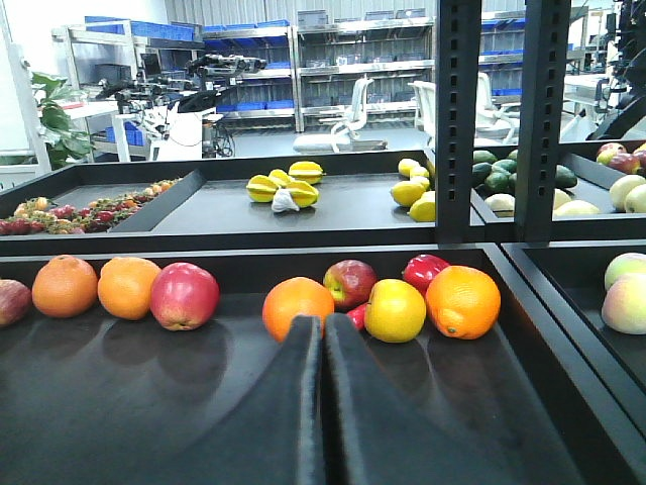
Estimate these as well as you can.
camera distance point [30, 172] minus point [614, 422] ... 1130 mm
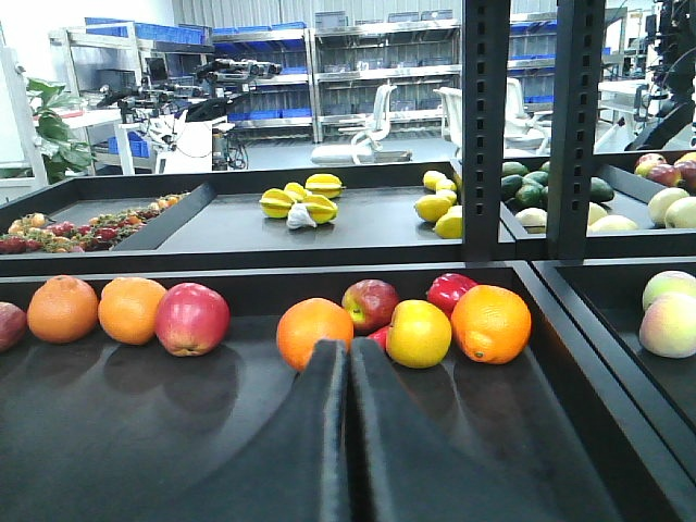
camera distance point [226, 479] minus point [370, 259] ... -829 mm
